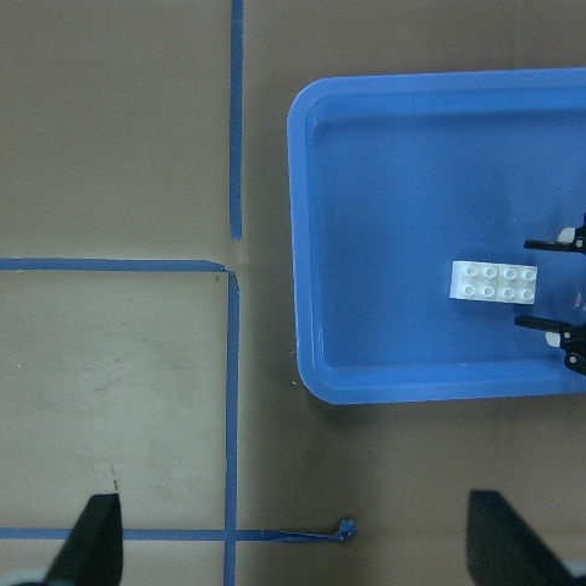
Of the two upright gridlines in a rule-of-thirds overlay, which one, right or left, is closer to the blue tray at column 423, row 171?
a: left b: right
b: right

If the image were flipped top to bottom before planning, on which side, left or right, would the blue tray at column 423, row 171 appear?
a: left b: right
b: right

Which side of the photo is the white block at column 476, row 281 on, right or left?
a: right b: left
a: right

